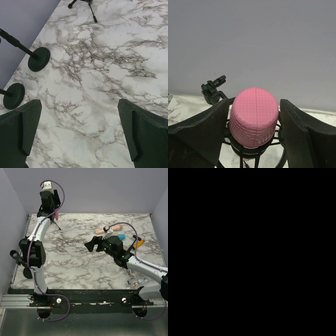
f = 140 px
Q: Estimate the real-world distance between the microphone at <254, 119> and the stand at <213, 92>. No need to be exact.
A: 10 cm
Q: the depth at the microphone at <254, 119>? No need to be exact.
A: 10 cm
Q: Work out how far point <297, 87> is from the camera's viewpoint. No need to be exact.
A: 37 cm
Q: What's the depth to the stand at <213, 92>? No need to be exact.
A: 18 cm
